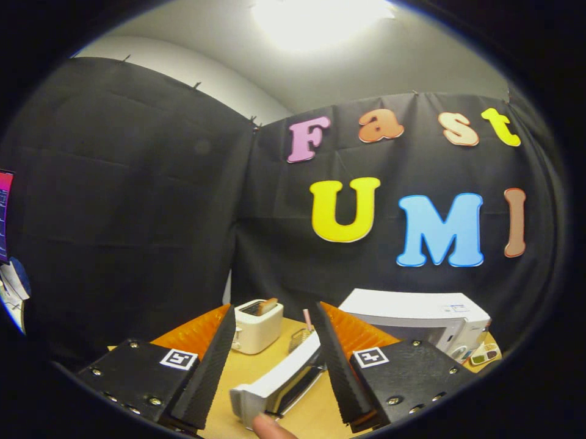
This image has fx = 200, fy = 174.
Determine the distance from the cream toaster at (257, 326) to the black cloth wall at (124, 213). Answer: A string stretched from the cream toaster at (257, 326) to the black cloth wall at (124, 213) would measure 69.4cm.
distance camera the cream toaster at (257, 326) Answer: From the viewpoint of this photo, the cream toaster at (257, 326) is 48.0cm away.
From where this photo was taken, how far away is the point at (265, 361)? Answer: Along the camera's viewing axis, the point at (265, 361) is 44.8cm out.
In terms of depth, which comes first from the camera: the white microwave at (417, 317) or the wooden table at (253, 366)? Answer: Of the white microwave at (417, 317) and the wooden table at (253, 366), the camera is closer to the white microwave.
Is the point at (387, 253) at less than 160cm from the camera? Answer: Yes.
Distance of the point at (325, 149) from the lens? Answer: The point at (325, 149) lies at roughly 93.4cm from the camera.
